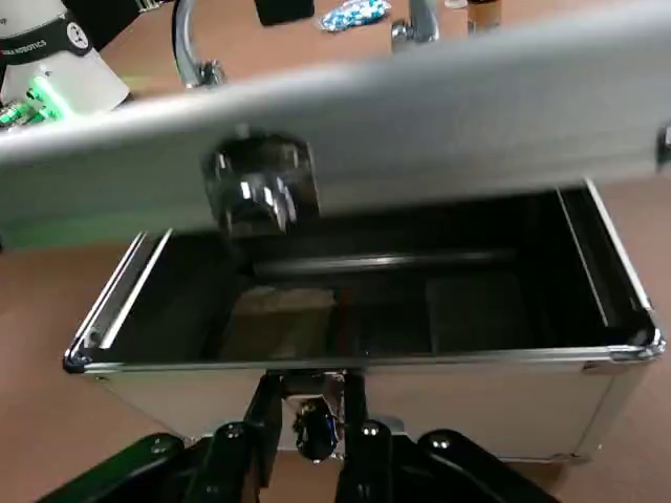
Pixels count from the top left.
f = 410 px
The horizontal and vertical correction to target the lid near (x=346, y=116) is 1.2 centimeters right and 9.9 centimeters up.
The lid near (x=346, y=116) sits 12.3 centimeters from the camera.
